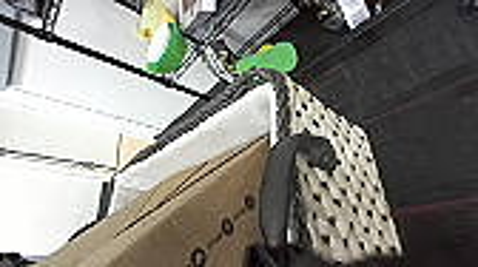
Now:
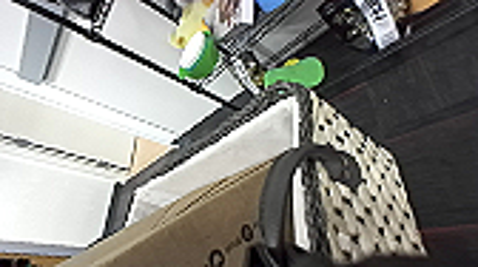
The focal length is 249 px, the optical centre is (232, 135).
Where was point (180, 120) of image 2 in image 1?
[159, 115]
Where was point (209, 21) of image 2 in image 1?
[173, 10]
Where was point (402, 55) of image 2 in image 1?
[375, 33]
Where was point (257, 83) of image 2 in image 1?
[231, 72]
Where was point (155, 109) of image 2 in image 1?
[132, 106]
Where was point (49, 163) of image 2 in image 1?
[31, 169]
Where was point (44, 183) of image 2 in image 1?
[26, 190]
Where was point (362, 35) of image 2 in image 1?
[333, 15]
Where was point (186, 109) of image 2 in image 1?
[163, 104]
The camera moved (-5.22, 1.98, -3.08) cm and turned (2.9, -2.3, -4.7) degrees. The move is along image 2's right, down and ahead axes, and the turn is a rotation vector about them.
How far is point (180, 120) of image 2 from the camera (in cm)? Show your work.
Match in image 1: (159, 115)
Lens distortion: small
Without the rotation = (159, 115) rotated by (-2.9, 2.3, 4.7) degrees = (171, 122)
Disparity in x = 171 - 180 = -9 px, too small to triangulate
Depth ~ 197.6 cm
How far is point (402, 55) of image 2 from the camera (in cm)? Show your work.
Match in image 1: (375, 33)
Lens distortion: small
Without the rotation = (375, 33) rotated by (-2.9, 2.3, 4.7) degrees = (393, 58)
Disparity in x = 393 - 402 = -9 px, too small to triangulate
Depth ~ 100.1 cm
